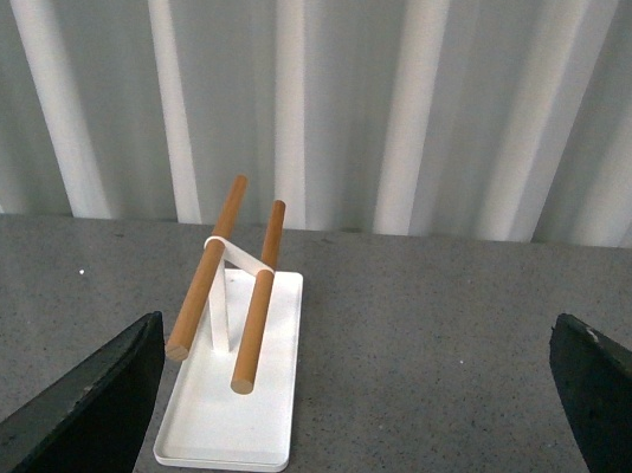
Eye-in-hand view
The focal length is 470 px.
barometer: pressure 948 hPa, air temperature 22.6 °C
Give me the range from the camera to the spot at pixel (245, 124). Report lengths in cm. Reply in plain English. -> 64.3 cm from the camera.
What is the distance between the camera and the flat white tray seen at (227, 434) (cm)? Reply in plain English. -> It's 39.4 cm away.
Depth comparison between the spot at pixel (206, 19) and the white stand seen at (223, 298): which is farther? Reply in plain English. -> The spot at pixel (206, 19) is further.
When you look at this picture and think about how far things are from the camera, which would you say is nearer, the spot at pixel (463, 232) or the spot at pixel (469, 285)? Reply in plain English. -> The spot at pixel (469, 285), it seems.
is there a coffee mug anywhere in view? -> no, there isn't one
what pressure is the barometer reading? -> 948 hPa
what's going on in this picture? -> a white stand holding two brown rods sits on a dark speckled surface in front of a grey curtain-like backdrop, with black gripper fingers at the left and right edges.
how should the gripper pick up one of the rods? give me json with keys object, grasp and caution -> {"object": "brown rod", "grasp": "close the fingers across the rod's sides, away from the white support", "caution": "lift slowly in case the rod is attached to the stand"}
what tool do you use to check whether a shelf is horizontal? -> a spirit level
